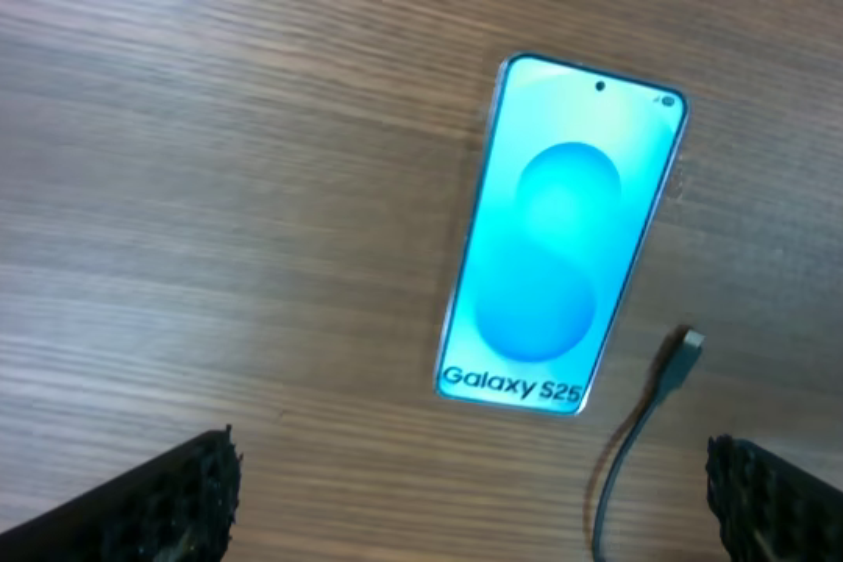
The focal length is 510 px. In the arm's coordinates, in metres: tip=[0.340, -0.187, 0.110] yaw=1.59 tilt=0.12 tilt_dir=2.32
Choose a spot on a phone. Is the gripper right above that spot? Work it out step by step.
Phone: at (587, 124)
Going straight down, the gripper lands at: (455, 257)
Gap right in the picture ≈ 0.047 m
Gap up in the picture ≈ 0.053 m
Picture right, in the arm's axes = (cos(yaw), sin(yaw)) = (cos(1.59), sin(1.59)) = (-0.019, 1.000)
Picture up, in the arm's axes = (-sin(yaw), cos(yaw)) = (-1.000, -0.019)
Move = gap right * picture right + gap up * picture up = 0.047 * (-0.019, 1.000) + 0.053 * (-1.000, -0.019) = (-0.054, 0.046) m
New position = tip + move = (0.340, -0.187) + (-0.054, 0.046) = (0.286, -0.141) m
Distance to move = sqrt((-0.054)^2 + 0.046^2) = 0.071 m
Lined up (within 0.02 m)? 0.071 >= 0.02, so no
